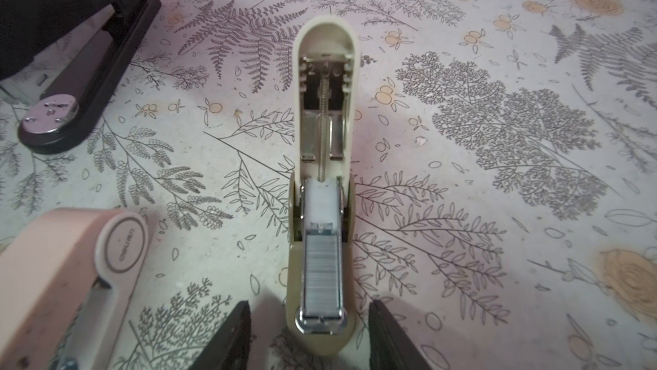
Query: Bucketing x into two bins where bin 0 is the right half, which does the black stapler seen at (24,7) fall in, column 1 or column 0?
(A) column 0
(B) column 1
Result: B
Query: To carry the small beige stapler seen at (320,300) over to the black stapler seen at (24,7), should the arm head toward the right side of the frame?
(A) yes
(B) no
Result: B
Query: Turn the image a quarter turn counterclockwise. Which of the small beige stapler seen at (320,300) or the black stapler seen at (24,7) would then be further right?
(A) the black stapler
(B) the small beige stapler
Result: B
